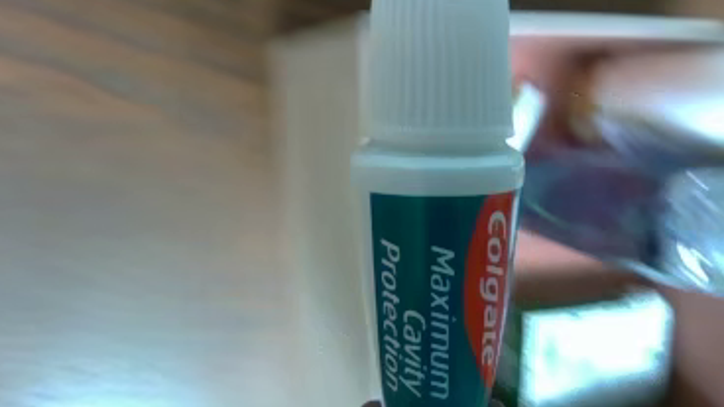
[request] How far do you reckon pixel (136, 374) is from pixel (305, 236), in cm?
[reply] 7.9 cm
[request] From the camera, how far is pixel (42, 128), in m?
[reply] 0.218 m
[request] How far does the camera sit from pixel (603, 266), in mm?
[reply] 313 mm
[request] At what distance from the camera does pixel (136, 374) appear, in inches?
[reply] 9.5 in
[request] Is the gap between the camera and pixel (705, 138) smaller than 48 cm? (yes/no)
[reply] Yes
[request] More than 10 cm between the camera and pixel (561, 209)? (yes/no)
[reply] Yes
